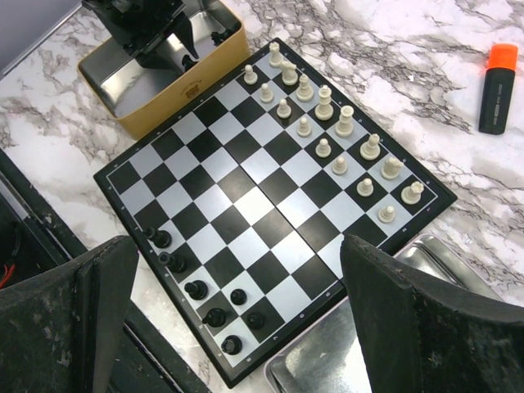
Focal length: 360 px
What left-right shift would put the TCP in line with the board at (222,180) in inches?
left: 0.9in
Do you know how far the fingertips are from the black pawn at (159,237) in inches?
9.4in
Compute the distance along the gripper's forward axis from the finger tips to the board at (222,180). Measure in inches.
7.2in
